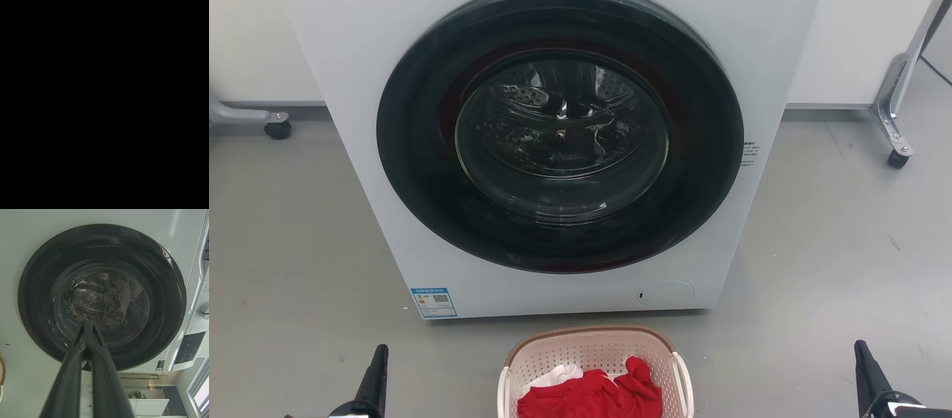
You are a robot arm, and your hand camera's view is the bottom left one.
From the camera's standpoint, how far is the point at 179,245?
379mm

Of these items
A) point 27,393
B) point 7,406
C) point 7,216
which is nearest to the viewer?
point 7,216

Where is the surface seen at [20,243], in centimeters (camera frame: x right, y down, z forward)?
(-22.4, -19.1, 35.4)

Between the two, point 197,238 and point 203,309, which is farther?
point 203,309

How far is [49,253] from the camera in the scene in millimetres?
349

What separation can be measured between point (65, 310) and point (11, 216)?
0.978 feet

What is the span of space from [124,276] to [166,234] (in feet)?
0.452

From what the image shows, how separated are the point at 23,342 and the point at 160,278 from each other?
51.8 centimetres

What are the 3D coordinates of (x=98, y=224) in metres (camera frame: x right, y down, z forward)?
(-0.015, -0.212, 0.341)

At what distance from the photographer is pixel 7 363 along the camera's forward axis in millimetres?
574

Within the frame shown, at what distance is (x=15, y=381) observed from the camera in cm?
72.1

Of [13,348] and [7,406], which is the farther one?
[7,406]

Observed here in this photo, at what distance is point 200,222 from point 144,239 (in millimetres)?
139

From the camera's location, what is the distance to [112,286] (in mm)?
453

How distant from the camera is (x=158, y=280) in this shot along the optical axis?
39.1 centimetres

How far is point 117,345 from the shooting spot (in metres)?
0.530

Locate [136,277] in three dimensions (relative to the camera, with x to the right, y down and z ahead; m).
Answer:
(0.085, -0.099, 0.405)

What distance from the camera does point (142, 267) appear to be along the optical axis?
15.12 inches

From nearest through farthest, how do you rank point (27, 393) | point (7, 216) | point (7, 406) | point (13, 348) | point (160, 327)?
point (7, 216) → point (160, 327) → point (13, 348) → point (7, 406) → point (27, 393)

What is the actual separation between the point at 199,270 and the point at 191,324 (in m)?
0.194

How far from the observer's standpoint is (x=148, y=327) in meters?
0.468

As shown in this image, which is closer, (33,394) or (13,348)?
(13,348)

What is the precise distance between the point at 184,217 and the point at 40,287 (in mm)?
399
